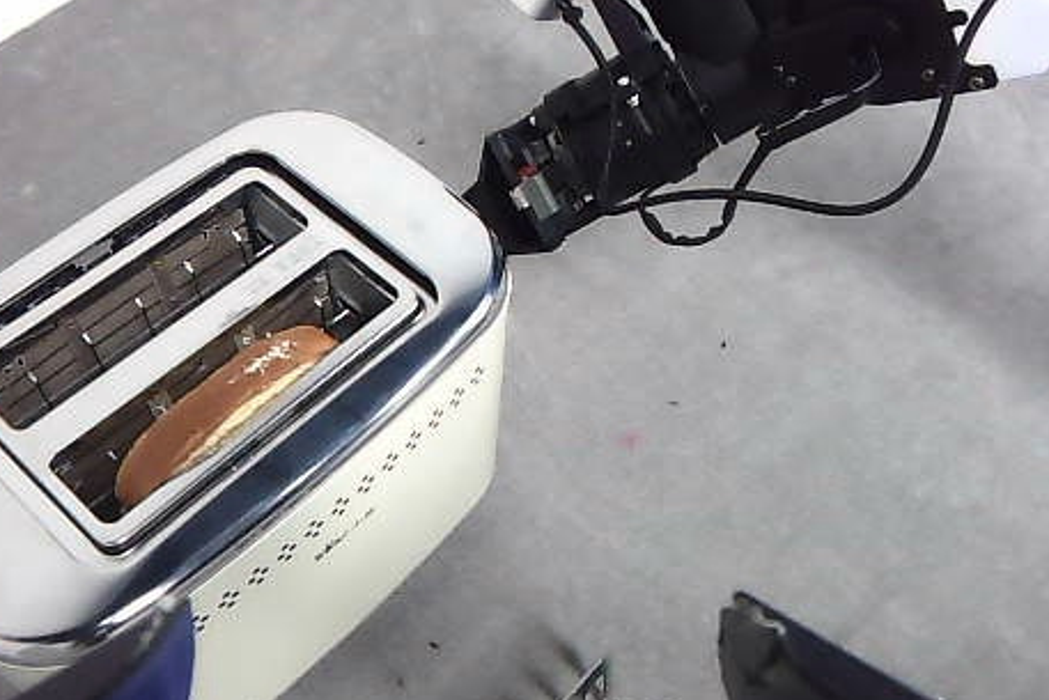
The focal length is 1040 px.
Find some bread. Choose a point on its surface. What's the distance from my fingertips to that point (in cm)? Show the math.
Where the fingertips would meet: pixel (459, 631), depth ≈ 13.3 cm
Bread: pixel (267, 368), depth ≈ 39.0 cm
Ahead = object depth - fingertip depth = 39.0 - 13.3 = 25.7 cm
Right of the fingertips ≈ -7.2 cm
Down from the fingertips ≈ -4.7 cm
Distance = √(ahead² + right² + down²) = √(25.7² + (-7.2)² + (-4.7)²) = 27.1 cm
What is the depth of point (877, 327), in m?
0.62
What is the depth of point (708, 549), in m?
0.55
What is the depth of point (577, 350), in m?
0.61
